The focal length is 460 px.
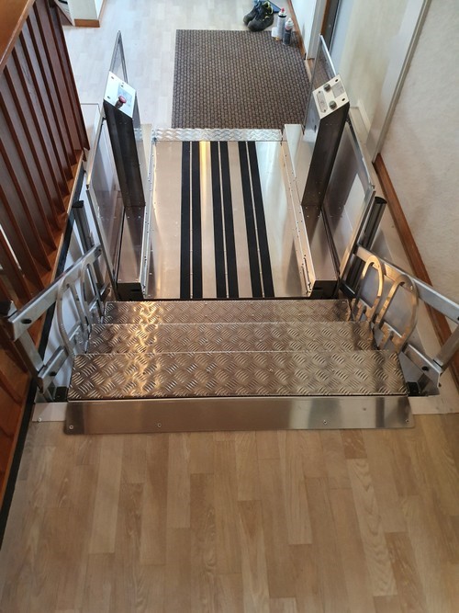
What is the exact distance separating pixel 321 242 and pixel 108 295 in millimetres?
1697

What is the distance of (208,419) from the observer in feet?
7.23

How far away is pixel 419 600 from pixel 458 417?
0.86 m

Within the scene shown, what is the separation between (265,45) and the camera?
603 centimetres

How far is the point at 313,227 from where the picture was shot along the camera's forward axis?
384 cm

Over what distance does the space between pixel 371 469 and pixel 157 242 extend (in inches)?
99.2

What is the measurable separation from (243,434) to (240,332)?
0.76m

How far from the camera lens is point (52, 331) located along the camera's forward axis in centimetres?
268

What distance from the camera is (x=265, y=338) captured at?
2768 millimetres

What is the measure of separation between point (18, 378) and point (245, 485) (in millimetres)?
1167

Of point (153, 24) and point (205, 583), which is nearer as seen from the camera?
point (205, 583)

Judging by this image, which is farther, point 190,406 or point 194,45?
point 194,45

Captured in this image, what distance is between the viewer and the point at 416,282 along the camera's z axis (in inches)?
87.5

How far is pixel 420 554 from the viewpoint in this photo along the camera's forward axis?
1.89 meters

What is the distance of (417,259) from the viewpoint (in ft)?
10.4

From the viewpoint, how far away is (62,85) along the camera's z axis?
328cm

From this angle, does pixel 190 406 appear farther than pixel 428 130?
No

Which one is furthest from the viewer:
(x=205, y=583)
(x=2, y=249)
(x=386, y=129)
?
(x=386, y=129)

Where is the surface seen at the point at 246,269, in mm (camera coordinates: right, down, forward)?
(140, -303, 3818)

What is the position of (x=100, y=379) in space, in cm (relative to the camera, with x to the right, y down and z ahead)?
(-63, 35, 226)

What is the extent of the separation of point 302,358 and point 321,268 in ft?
4.15

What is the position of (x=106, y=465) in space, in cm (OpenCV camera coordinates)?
(-55, 71, 207)

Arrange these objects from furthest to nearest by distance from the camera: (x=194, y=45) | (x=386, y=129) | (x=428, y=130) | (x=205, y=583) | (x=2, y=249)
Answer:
(x=194, y=45), (x=386, y=129), (x=428, y=130), (x=2, y=249), (x=205, y=583)
